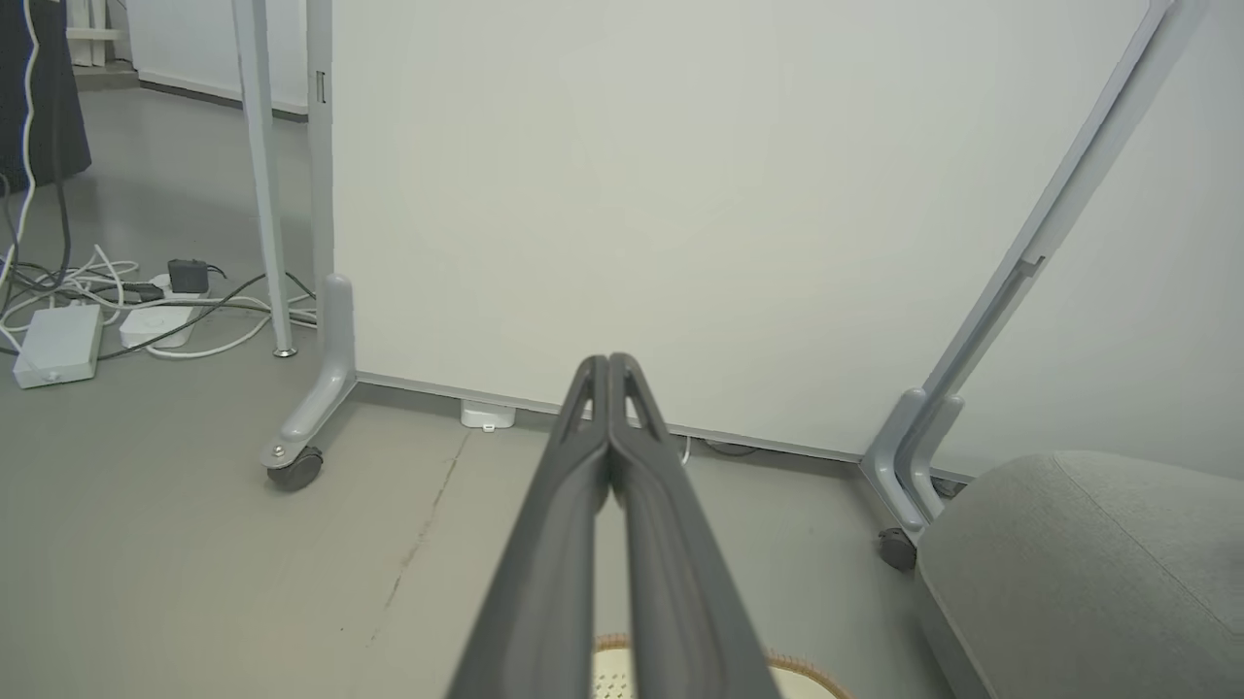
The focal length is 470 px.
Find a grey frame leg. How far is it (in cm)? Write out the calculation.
Location: (338, 375)
Opposite edges: (293, 461), (352, 297)
Size in pixels = √((352 − 293)² + (461 − 297)²) = 174 px
Physical size ≈ 24.4 cm
Depth = focal length × physical size / size in pixels = 470 × 24.4 / 174 = 65.9 cm
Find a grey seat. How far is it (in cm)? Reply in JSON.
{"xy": [1082, 564], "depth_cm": 43.4}
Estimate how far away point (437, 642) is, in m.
0.52
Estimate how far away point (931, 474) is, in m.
0.92
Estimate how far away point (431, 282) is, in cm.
69.1
